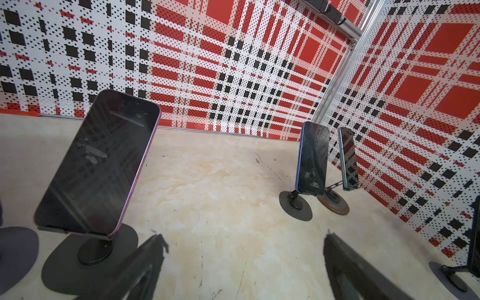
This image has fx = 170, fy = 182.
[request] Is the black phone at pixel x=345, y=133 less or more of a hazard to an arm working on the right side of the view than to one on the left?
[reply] More
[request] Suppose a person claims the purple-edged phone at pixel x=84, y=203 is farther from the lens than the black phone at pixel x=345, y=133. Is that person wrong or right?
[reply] Wrong
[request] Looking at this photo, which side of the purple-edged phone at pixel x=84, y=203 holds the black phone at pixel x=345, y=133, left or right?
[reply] Right
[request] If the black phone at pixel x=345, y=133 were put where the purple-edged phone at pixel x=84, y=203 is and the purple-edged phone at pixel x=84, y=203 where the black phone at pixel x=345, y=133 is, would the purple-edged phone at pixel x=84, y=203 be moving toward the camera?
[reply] No
